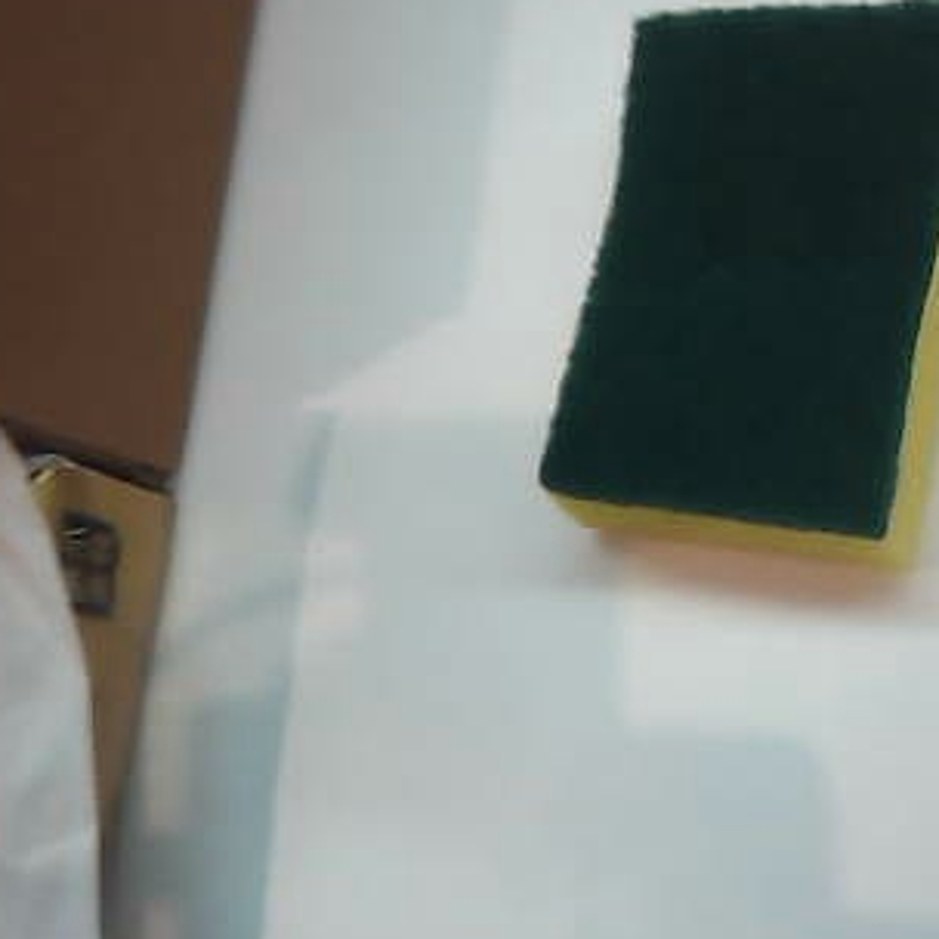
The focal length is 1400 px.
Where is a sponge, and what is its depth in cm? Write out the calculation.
Location: (779, 276)
Edge pixels: (723, 540), (826, 3)
Apparent size = √((826 - 723)² + (540 - 3)²) = 547 px
Actual size ≈ 10.5 cm
Depth = focal length × actual size / apparent size = 1400 × 10.5 / 547 = 26.9 cm
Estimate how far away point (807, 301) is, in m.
0.263
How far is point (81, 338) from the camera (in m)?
0.328
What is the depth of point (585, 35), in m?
0.332
